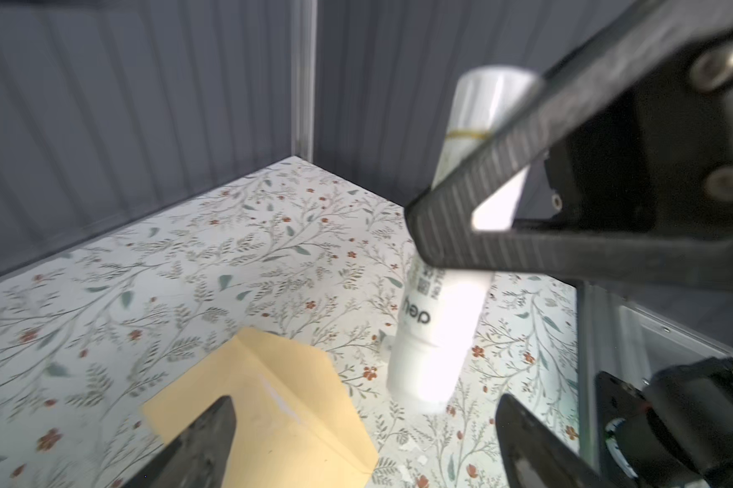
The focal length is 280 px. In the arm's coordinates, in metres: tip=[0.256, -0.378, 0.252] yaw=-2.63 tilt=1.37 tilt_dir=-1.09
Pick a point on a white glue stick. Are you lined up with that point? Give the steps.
White glue stick: pixel (444, 294)
Where the gripper would land if lowered straight down: below the picture
Offset right in the picture ≈ 0.018 m
Offset up in the picture ≈ 0.014 m
Picture right, in the arm's axes = (cos(yaw), sin(yaw)) = (cos(-2.63), sin(-2.63)) = (-0.872, -0.490)
Picture up, in the arm's axes = (-sin(yaw), cos(yaw)) = (0.490, -0.872)
Move = offset right * picture right + offset up * picture up = 0.018 * (-0.872, -0.490) + 0.014 * (0.490, -0.872) = (-0.009, -0.021) m
Goal = tip + move = (0.256, -0.378) + (-0.009, -0.021) = (0.247, -0.399) m
Length of the move = sqrt((-0.009)^2 + (-0.021)^2) = 0.023 m
Lined up (within 0.02 m)? 0.023 >= 0.02, so no
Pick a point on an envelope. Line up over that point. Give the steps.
Envelope: pixel (304, 453)
Where the gripper would land if lowered straight down: below the picture
Offset right in the picture ≈ -0.027 m
Offset up in the picture ≈ 0.062 m
Picture right, in the arm's axes = (cos(yaw), sin(yaw)) = (cos(-2.63), sin(-2.63)) = (-0.872, -0.490)
Picture up, in the arm's axes = (-sin(yaw), cos(yaw)) = (0.490, -0.872)
Move = offset right * picture right + offset up * picture up = -0.027 * (-0.872, -0.490) + 0.062 * (0.490, -0.872) = (0.054, -0.041) m
Goal = tip + move = (0.256, -0.378) + (0.054, -0.041) = (0.310, -0.419) m
Length of the move = sqrt(0.054^2 + (-0.041)^2) = 0.068 m
Already lined up (within 0.02 m)? 0.068 >= 0.02, so no
